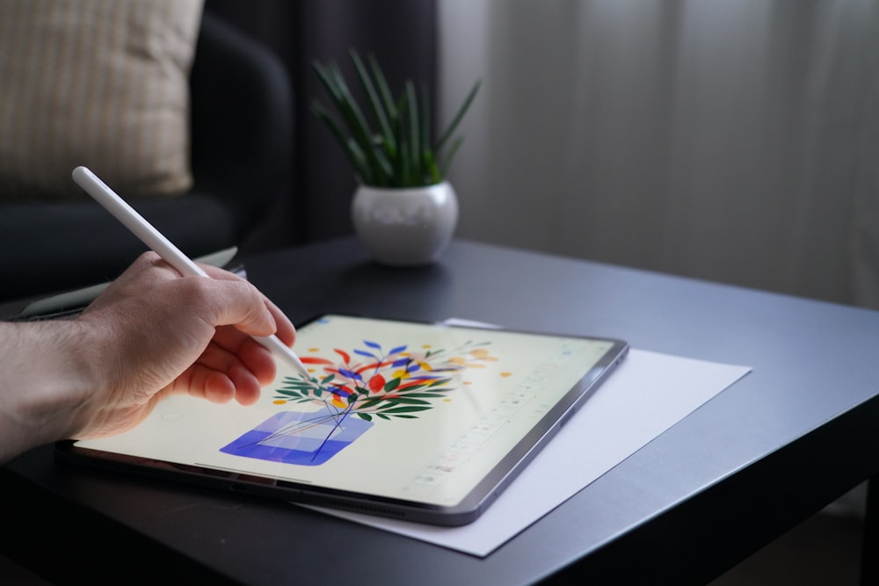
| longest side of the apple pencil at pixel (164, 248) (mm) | 180 |
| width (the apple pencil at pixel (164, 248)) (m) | 0.010 |
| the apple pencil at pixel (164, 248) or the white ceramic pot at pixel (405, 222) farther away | white ceramic pot |
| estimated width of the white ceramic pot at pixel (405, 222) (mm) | 86 |
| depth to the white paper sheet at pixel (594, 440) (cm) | 78.4 |
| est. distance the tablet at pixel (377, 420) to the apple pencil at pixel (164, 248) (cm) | 15.7 |
